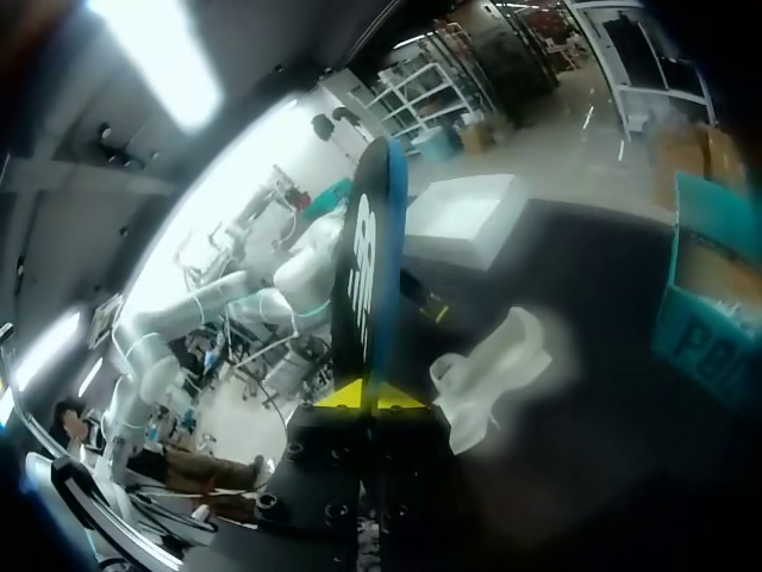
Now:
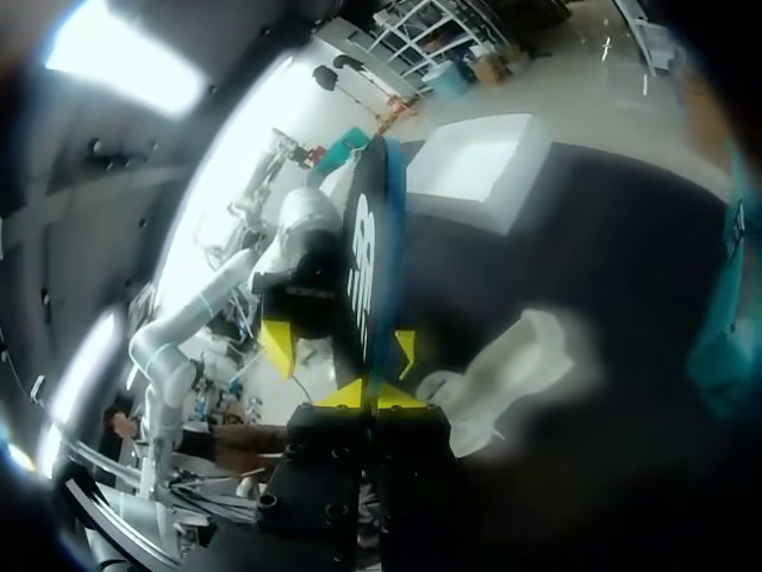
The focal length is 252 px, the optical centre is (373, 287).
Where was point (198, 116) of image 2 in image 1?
[201, 136]
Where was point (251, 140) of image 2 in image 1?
[243, 174]
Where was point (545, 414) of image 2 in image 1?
[532, 406]
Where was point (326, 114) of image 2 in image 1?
[318, 163]
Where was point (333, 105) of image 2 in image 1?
[326, 155]
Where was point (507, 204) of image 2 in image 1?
[490, 244]
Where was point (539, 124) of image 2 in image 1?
[521, 183]
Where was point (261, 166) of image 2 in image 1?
[256, 198]
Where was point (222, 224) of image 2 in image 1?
[204, 249]
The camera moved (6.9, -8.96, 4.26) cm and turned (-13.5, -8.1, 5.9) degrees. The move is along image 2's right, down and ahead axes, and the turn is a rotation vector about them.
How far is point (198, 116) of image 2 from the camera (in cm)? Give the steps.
In image 1: (201, 136)
Lens distortion: too large to triangulate
Depth ≈ 275.3 cm
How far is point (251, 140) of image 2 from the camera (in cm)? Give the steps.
In image 1: (243, 174)
Lens distortion: too large to triangulate
Depth ≈ 337.1 cm
